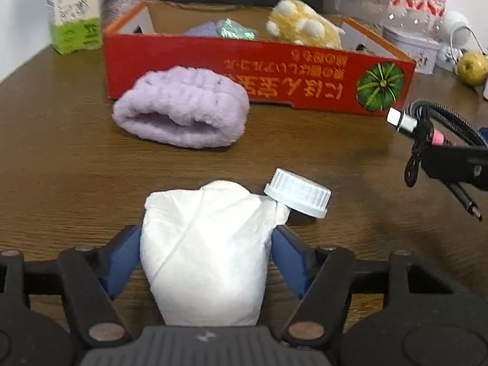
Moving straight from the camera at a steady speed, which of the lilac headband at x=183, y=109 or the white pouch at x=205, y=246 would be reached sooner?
the white pouch
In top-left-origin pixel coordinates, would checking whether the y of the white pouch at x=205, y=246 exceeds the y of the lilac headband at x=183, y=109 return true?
yes
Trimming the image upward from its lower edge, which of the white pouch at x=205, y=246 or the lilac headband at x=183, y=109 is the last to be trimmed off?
the lilac headband
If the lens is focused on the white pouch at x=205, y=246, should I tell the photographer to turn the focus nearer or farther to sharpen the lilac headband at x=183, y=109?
farther
